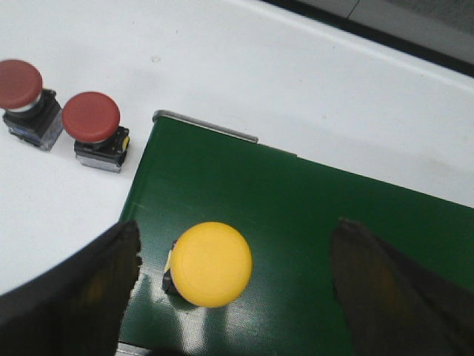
**Question:** Estimate the distance from the camera to the yellow button @ column 211, row 256.
Options: 310 millimetres | 167 millimetres
**Answer:** 167 millimetres

**Question:** Jaw opening for the yellow button @ column 211, row 256?
Options: 26 millimetres | 38 millimetres
**Answer:** 38 millimetres

**Question:** How far is it from the green conveyor belt @ column 200, row 174 over to the red button @ column 91, row 114?
Options: 86 millimetres | 150 millimetres | 264 millimetres
**Answer:** 86 millimetres

